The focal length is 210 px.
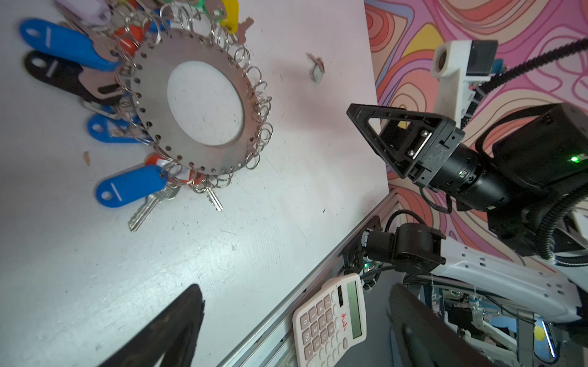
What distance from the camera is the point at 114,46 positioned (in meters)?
0.166

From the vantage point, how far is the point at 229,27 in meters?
0.249

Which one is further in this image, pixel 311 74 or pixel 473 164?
pixel 311 74

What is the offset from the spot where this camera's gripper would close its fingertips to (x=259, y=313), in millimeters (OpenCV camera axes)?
(-46, 108, 165)

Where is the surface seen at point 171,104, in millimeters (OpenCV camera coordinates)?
(-118, -68, 197)

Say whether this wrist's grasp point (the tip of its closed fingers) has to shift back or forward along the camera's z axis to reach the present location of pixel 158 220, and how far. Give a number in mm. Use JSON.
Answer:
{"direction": "forward", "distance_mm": 88}

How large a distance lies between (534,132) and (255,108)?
30.1 cm

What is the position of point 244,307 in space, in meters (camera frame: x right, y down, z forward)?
(-0.060, 0.142, 0.245)

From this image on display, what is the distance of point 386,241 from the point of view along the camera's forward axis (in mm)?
445

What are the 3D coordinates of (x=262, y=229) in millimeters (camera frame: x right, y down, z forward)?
(-43, 60, 271)

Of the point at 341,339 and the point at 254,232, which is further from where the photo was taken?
the point at 341,339

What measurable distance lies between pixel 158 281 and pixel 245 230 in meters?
0.096

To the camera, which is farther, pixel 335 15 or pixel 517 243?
pixel 335 15

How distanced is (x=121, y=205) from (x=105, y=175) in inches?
0.95

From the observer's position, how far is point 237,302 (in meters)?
0.238

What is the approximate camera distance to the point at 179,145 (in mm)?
200

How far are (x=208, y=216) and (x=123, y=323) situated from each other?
0.326 ft

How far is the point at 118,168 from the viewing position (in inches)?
6.49

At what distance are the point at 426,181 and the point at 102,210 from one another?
0.297 metres

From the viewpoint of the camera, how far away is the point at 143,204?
176 mm

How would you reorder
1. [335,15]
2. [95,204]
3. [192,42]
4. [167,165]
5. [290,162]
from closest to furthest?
[95,204]
[167,165]
[192,42]
[290,162]
[335,15]

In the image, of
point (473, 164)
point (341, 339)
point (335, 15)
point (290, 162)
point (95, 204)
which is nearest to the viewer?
point (95, 204)

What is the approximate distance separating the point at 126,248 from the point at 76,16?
0.168m

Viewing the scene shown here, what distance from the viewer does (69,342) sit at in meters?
0.140

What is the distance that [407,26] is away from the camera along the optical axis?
608 mm

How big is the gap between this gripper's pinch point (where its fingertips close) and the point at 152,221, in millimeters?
152

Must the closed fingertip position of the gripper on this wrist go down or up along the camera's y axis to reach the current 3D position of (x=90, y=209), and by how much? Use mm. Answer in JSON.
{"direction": "up", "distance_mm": 31}
